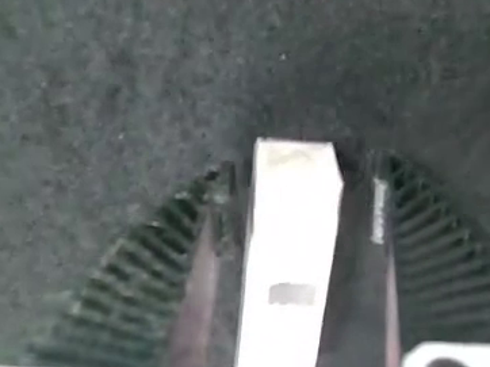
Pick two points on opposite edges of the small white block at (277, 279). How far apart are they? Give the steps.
Real span ≈ 1.7 cm
Edge pixels: (243, 276), (328, 285)
Span in pixels = √((328 - 243)² + (285 - 276)²) = 85 px
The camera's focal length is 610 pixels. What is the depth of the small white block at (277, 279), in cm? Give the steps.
Distance = focal length · real span / span in pixels = 610 · 1.7 / 85 = 12.2 cm
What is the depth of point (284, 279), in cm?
12.4
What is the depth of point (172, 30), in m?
0.114
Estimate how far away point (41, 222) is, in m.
0.130
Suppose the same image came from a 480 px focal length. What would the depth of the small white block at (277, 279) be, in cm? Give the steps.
Distance = focal length · real span / span in pixels = 480 · 1.7 / 85 = 9.6 cm
